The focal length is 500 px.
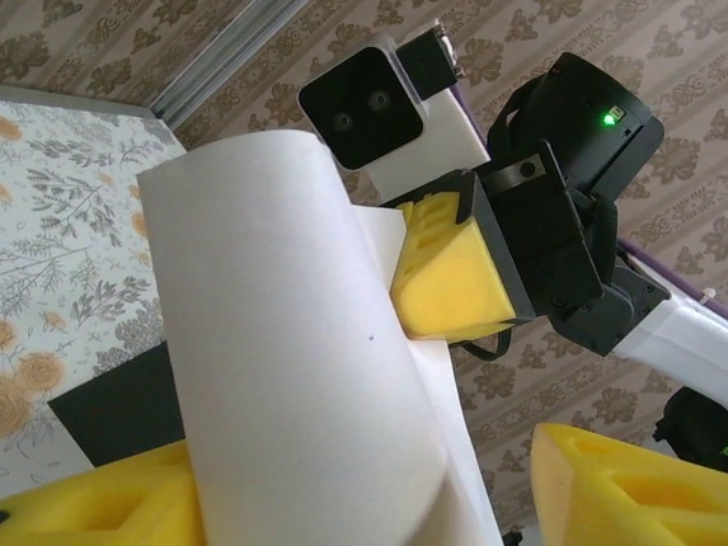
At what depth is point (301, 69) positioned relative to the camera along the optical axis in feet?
2.53

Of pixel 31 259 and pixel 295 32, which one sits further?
pixel 295 32

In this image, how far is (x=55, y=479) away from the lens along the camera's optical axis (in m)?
0.33

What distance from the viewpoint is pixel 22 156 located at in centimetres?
47.6

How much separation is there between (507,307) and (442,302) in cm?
2.2

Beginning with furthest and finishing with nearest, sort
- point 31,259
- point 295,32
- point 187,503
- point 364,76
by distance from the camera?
point 295,32, point 31,259, point 364,76, point 187,503

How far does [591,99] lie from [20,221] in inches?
17.78

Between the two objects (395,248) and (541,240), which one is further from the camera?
(541,240)

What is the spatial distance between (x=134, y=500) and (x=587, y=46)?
793 millimetres

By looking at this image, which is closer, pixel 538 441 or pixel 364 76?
pixel 538 441

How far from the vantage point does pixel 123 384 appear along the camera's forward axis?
41.4 centimetres

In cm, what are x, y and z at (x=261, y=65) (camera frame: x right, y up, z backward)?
(-16.3, 32.9, -78.3)

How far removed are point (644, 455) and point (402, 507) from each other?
38mm

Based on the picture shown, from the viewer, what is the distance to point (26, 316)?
1.242ft

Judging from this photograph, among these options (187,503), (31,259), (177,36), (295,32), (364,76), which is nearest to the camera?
(187,503)

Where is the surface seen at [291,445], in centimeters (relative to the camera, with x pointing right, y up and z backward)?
(-1.0, -2.5, -7.1)

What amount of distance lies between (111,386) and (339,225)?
386mm

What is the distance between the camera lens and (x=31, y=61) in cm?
54.5

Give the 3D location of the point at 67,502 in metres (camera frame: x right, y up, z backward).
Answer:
(-0.042, -0.032, -0.070)

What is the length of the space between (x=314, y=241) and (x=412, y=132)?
0.437 feet

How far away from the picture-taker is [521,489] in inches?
32.97

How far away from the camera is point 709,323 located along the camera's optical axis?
0.32 m

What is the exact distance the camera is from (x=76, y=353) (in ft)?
1.30
